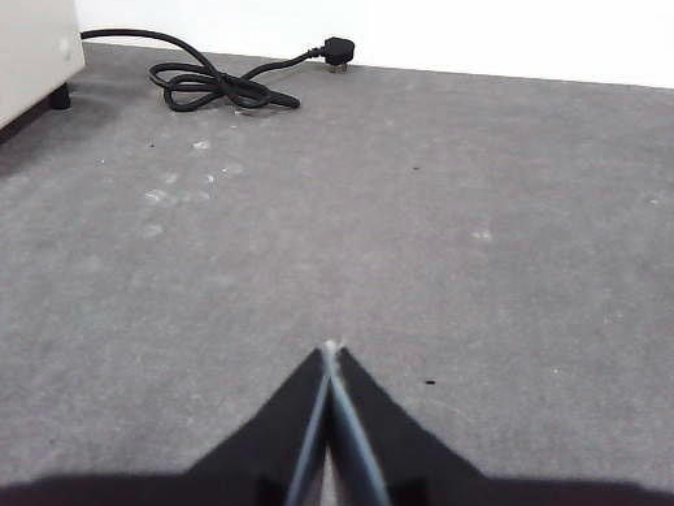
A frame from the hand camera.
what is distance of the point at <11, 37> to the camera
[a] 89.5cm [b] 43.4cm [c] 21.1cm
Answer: [b] 43.4cm
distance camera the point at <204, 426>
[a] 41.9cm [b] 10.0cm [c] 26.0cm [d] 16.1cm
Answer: [c] 26.0cm
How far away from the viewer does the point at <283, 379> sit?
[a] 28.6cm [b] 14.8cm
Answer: [a] 28.6cm
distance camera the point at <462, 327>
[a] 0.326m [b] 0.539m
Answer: [a] 0.326m
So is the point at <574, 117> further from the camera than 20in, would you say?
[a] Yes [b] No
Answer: [a] Yes
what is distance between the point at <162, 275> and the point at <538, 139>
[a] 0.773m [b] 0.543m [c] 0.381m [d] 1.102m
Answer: [c] 0.381m
